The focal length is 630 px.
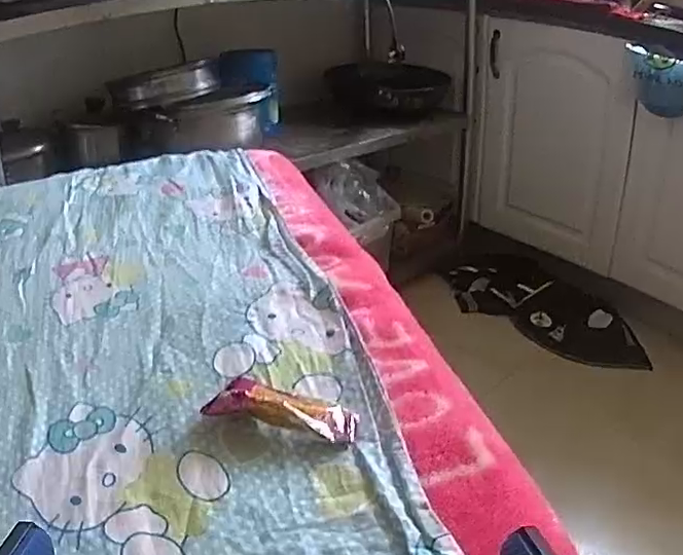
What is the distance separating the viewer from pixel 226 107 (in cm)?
108.8

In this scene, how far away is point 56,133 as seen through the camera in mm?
1140

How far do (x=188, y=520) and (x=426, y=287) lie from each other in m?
1.385

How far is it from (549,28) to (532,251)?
1.991 feet

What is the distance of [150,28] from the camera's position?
1.309 metres

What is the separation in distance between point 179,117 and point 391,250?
0.629 m

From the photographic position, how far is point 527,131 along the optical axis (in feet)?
5.039

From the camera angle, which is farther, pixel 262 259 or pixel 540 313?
pixel 540 313

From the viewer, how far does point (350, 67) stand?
160.6cm

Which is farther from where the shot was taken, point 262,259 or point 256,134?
point 256,134

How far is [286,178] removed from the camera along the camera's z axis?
71.6cm

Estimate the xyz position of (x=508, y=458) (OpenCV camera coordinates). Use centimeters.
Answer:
(9.5, 9.9, 33.4)

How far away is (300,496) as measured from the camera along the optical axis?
12.02 inches

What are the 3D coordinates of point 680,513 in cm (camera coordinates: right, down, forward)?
(63.0, 40.0, 97.1)

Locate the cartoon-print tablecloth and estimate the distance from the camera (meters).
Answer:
(75,350), 0.412 meters

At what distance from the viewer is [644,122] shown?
1292mm

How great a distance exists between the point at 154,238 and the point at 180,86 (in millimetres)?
678

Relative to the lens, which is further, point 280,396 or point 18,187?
point 18,187
